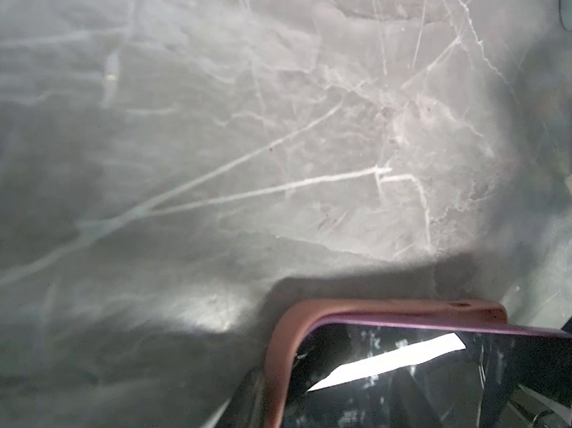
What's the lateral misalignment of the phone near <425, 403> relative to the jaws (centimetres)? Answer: right by 2.1 cm
